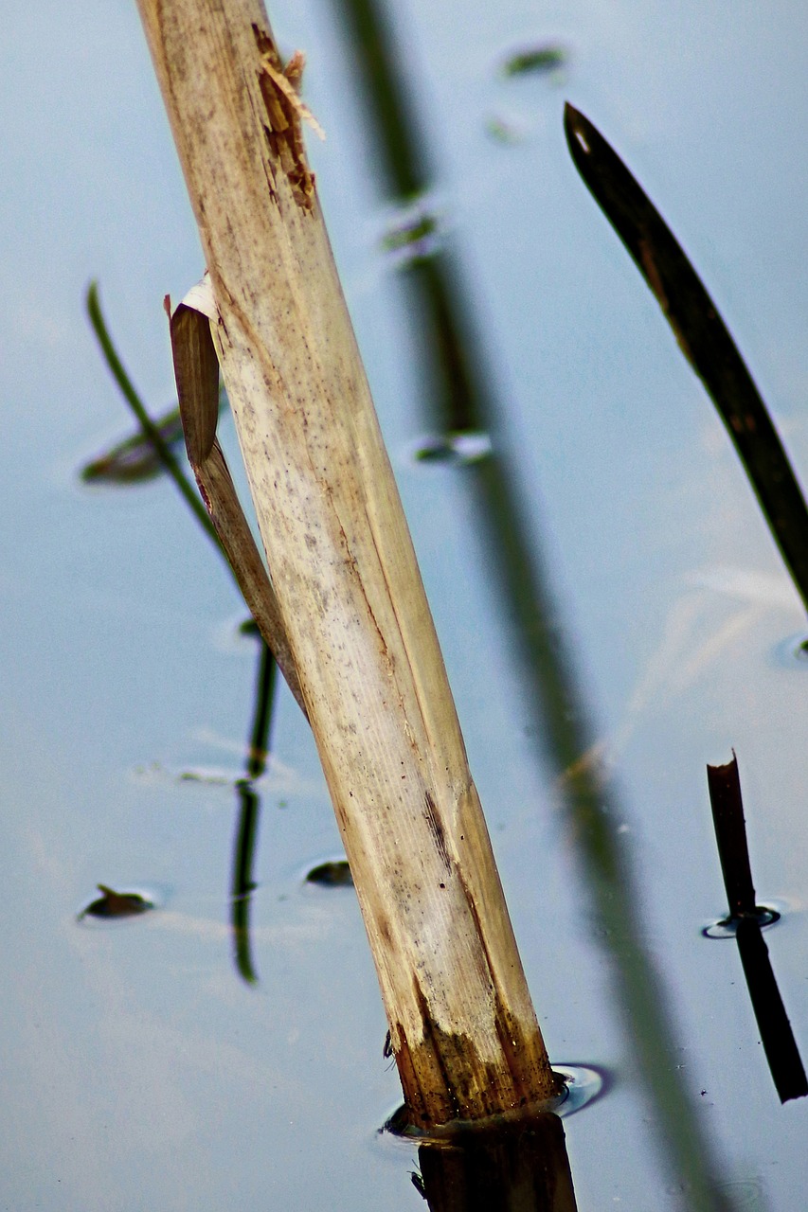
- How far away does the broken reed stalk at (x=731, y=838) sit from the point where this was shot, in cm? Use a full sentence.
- The broken reed stalk at (x=731, y=838) appears at a camera distance of 17.5 centimetres.
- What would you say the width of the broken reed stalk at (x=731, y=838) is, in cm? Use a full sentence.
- The broken reed stalk at (x=731, y=838) is roughly 0.3 centimetres across.
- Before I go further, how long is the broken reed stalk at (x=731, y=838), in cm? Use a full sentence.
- At its longest, the broken reed stalk at (x=731, y=838) measures roughly 1.6 centimetres.
